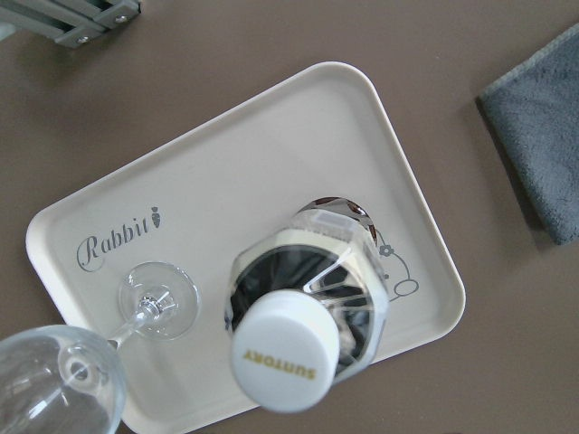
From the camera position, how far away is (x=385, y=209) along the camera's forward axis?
315 mm

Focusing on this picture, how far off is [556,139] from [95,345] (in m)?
0.316

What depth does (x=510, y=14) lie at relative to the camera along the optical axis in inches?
11.09

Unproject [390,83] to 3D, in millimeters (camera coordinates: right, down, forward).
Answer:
(71, -95, 299)

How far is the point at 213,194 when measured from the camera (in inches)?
12.95

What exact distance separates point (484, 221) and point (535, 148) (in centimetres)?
6.0

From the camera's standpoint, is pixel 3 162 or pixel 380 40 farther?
pixel 3 162

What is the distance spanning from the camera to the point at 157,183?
333 millimetres

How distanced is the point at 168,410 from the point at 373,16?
1.185 feet

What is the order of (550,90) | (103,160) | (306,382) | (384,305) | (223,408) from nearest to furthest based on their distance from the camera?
(306,382)
(384,305)
(550,90)
(103,160)
(223,408)

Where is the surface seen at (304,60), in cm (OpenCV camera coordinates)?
(1.0, -11.3, 30.3)

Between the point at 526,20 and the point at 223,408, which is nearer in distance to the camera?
the point at 526,20

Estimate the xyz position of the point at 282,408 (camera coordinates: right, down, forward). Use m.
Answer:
(-0.003, 0.069, 0.150)

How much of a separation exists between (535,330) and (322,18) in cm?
28.1

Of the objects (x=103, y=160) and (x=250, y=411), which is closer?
(x=103, y=160)

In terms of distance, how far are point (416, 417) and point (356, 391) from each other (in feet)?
0.172

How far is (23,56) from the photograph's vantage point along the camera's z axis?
1.077 ft

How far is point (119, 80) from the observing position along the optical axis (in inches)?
12.70

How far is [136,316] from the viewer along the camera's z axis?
13.91 inches

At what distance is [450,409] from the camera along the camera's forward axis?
0.337 m

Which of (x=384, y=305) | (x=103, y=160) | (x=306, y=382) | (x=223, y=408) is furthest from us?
(x=223, y=408)

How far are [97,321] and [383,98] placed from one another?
29.9 cm

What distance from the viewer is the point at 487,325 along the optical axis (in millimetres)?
322
